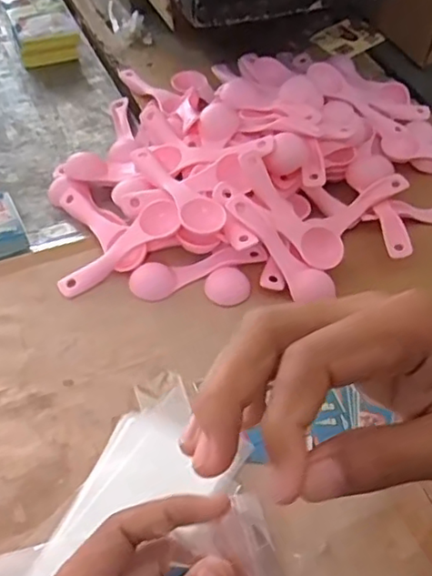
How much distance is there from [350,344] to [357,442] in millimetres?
33

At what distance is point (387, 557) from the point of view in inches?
13.38

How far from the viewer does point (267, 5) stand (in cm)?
53.9

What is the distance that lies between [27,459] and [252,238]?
0.742 ft

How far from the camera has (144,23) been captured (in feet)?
2.413

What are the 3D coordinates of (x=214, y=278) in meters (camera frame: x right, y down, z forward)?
(-0.001, -0.006, 0.479)

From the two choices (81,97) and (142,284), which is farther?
(81,97)

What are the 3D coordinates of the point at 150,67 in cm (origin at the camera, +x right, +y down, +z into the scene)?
(-7.1, -23.9, 69.7)

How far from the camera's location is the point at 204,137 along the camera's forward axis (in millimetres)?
537

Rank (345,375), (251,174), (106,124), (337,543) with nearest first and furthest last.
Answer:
(345,375)
(337,543)
(251,174)
(106,124)

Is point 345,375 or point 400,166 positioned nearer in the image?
point 345,375

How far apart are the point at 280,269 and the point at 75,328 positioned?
163 mm

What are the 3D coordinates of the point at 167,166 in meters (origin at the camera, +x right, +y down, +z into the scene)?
(-0.040, -0.103, 0.531)

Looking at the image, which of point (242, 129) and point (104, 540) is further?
point (242, 129)

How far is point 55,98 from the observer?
663mm

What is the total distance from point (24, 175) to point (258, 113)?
223 millimetres

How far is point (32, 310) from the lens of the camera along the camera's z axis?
1.508ft

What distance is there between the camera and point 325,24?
769mm

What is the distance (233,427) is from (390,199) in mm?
367

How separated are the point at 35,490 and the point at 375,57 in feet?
2.000

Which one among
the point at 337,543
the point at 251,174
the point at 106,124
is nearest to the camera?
the point at 337,543

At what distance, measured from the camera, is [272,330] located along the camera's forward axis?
20.6 centimetres

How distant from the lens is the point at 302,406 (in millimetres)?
186
